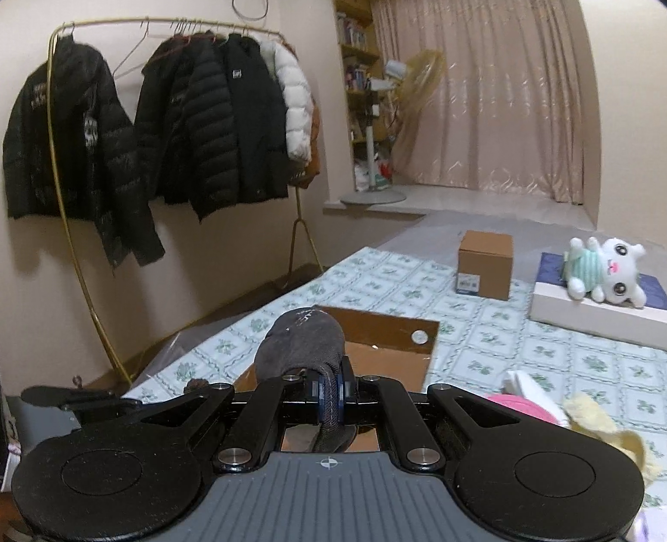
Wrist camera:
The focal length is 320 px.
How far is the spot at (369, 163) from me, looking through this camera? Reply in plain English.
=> It's 5.8 ft away.
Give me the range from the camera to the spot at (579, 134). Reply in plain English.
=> Its depth is about 4.5 ft.
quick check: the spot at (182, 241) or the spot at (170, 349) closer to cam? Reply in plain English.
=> It looks like the spot at (170, 349) is nearer.
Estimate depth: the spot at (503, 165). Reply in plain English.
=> 6.0 ft or so.
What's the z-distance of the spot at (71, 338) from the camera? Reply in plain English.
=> Approximately 3.4 ft.
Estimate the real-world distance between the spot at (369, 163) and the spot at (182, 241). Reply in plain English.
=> About 3.6 ft.
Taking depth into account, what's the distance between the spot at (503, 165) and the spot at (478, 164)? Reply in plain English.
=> Just about 0.6 ft.
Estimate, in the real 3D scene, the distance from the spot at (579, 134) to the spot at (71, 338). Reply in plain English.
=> Somewhere around 9.3 ft.
